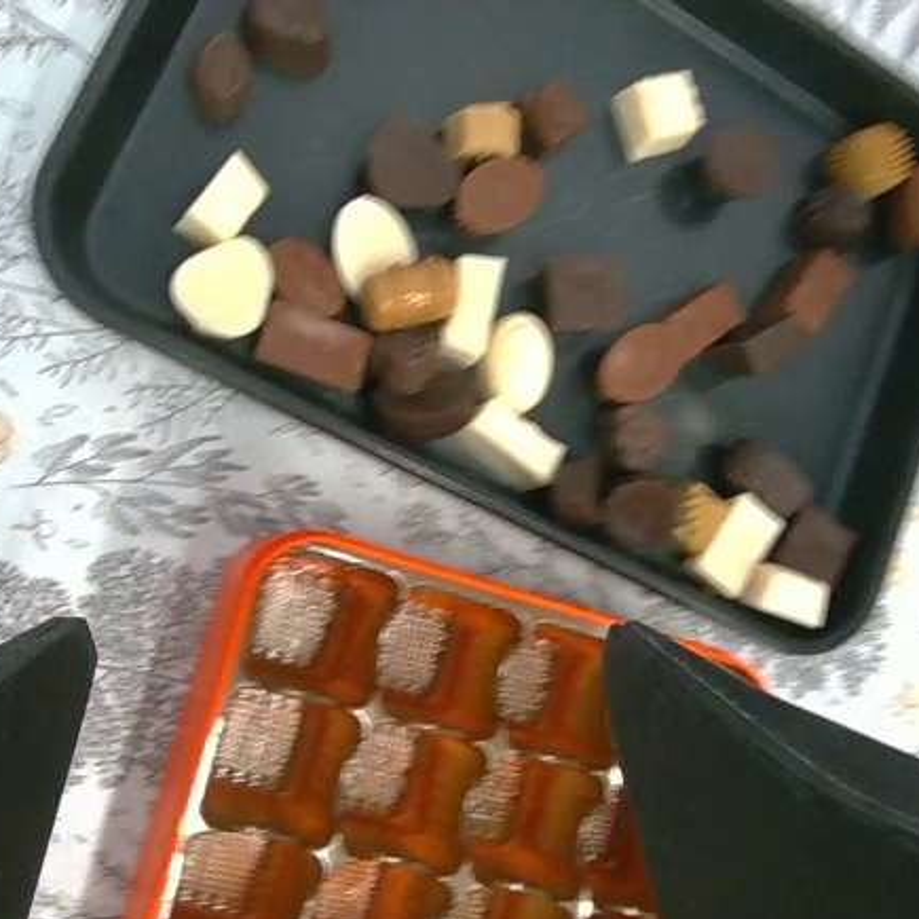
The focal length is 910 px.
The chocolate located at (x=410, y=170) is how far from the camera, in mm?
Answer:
317 mm
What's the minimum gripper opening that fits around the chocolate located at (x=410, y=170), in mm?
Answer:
32 mm
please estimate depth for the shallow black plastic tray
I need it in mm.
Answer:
338 mm
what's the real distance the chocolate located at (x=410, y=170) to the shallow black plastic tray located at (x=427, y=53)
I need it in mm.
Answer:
57 mm
